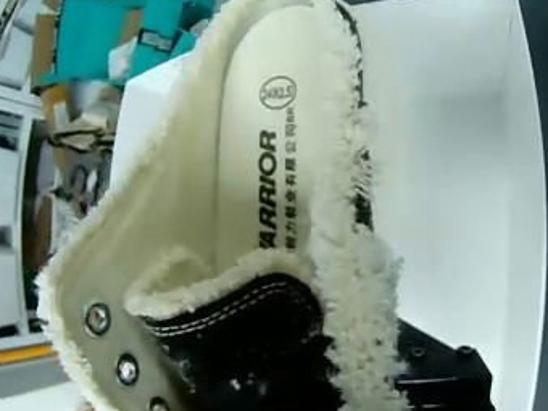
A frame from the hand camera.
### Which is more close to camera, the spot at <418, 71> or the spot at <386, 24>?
the spot at <386, 24>

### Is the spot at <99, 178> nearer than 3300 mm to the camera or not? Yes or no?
yes

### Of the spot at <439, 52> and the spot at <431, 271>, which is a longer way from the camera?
the spot at <431, 271>

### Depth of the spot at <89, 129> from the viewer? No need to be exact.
about 1387 mm

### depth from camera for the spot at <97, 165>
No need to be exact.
about 1343 mm

